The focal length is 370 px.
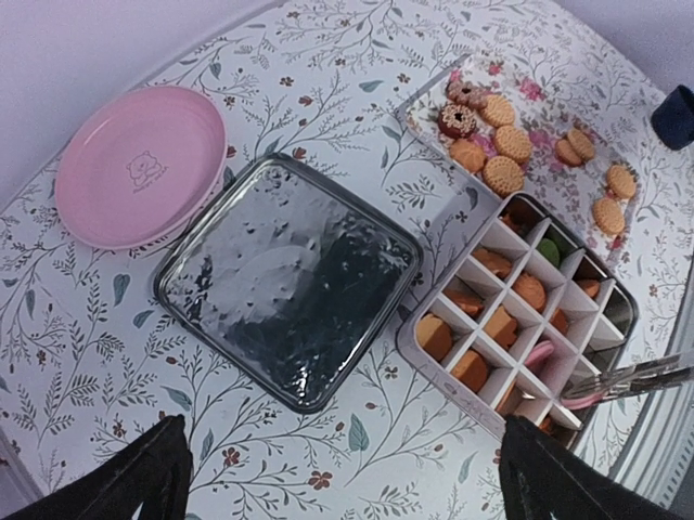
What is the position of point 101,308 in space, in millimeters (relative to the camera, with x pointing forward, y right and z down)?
(295, -228, 50)

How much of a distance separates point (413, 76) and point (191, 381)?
416 mm

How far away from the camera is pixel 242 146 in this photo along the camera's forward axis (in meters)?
0.363

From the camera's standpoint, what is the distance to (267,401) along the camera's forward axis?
0.284 metres

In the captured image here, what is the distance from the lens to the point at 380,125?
0.386m

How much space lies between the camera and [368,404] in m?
0.290

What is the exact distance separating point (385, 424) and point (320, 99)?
0.340m

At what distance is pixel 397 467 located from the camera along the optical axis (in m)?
0.272

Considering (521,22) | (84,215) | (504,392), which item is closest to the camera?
(504,392)

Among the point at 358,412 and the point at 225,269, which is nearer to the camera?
the point at 358,412

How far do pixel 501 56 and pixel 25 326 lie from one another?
688mm

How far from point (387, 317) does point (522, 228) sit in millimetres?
166

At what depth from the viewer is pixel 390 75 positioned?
1.360 feet

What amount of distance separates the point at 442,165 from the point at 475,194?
0.152 ft

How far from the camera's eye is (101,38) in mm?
308

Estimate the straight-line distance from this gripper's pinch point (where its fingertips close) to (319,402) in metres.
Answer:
0.203

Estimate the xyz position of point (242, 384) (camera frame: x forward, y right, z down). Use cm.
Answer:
(28.7, -8.4, 10.7)

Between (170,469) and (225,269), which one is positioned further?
(225,269)

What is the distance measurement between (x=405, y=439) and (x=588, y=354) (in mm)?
203

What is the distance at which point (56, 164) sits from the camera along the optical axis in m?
0.342

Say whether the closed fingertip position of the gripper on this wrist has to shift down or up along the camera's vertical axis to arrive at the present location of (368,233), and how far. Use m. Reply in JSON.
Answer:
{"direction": "up", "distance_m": 0.072}

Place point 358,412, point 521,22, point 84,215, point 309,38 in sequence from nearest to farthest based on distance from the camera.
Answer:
point 358,412, point 84,215, point 309,38, point 521,22

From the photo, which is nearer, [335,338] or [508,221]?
[335,338]

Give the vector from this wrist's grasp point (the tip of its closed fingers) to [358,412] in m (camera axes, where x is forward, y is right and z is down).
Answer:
(0.193, 0.012, 0.078)

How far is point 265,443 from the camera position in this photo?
27.2 cm

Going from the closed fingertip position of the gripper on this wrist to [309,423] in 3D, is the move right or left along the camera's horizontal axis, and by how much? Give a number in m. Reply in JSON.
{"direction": "left", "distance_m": 0.028}

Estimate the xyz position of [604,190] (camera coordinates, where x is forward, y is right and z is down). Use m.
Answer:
(0.384, 0.330, -0.082)
